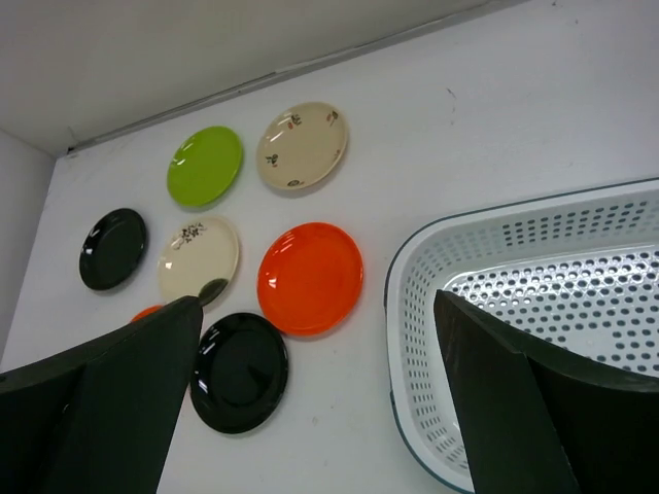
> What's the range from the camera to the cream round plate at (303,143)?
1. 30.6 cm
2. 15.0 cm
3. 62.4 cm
3
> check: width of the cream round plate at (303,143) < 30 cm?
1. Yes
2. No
1
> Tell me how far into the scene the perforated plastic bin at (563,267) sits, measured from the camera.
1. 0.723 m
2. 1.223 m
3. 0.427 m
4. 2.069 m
3
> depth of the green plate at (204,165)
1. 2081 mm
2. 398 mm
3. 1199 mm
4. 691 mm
4
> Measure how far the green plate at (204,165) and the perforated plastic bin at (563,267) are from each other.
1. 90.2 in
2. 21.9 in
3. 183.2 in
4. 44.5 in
2
